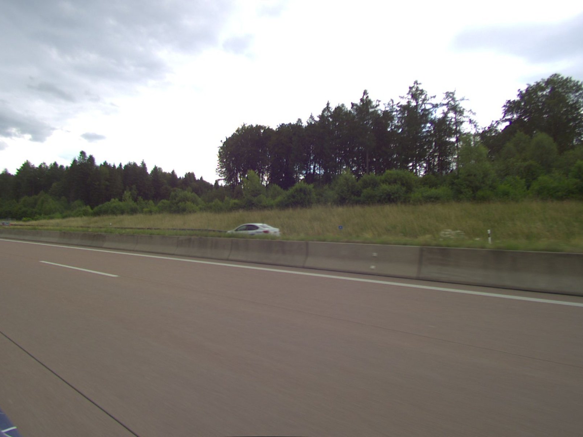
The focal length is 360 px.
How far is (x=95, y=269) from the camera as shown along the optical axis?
37.7ft

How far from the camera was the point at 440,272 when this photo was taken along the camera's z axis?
29.5 feet

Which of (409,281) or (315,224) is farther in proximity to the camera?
(315,224)

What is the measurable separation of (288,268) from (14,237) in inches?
1201

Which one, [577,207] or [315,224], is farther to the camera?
[315,224]

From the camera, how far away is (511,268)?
26.9 feet

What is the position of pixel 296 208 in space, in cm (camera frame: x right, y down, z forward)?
(58, -127, 4740)

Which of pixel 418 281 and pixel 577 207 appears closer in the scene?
pixel 418 281

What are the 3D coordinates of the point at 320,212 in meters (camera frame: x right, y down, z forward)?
(3.34, -0.68, 43.15)

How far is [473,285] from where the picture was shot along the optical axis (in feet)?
27.7

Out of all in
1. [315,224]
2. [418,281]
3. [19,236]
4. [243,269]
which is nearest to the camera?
[418,281]

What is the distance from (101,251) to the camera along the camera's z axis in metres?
19.2

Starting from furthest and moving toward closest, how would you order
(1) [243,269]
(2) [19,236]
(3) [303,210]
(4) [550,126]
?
(4) [550,126]
(3) [303,210]
(2) [19,236]
(1) [243,269]

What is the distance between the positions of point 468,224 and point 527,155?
1306 inches

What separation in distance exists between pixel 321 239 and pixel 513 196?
29.0m

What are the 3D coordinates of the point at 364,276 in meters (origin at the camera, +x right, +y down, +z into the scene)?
(1.93, 1.51, 9.86)

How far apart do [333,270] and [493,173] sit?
32.3 m

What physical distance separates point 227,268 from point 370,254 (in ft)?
14.8

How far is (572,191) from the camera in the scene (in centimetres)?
3068

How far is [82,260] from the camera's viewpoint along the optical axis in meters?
14.0

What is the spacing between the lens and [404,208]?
37525 mm

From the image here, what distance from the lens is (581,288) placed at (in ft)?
24.2

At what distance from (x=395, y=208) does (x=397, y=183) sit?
4.37 metres
